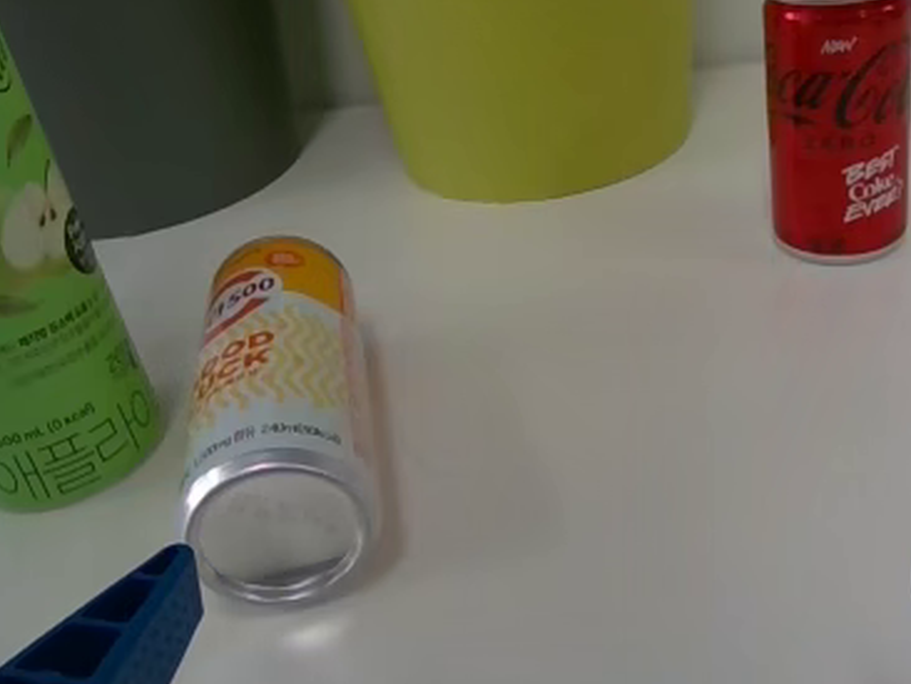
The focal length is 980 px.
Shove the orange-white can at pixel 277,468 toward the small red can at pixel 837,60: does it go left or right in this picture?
right
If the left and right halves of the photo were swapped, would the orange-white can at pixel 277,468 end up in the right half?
yes
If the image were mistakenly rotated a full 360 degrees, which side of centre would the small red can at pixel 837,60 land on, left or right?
right
